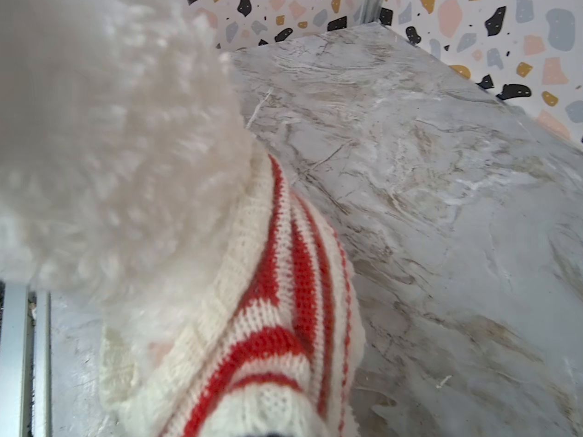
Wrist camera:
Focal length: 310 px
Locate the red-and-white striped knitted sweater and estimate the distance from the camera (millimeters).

<267, 321>, 86 mm

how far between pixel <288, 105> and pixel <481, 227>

317 mm

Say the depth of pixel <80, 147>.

65 mm

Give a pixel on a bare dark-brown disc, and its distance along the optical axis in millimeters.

I can't see the bare dark-brown disc here.

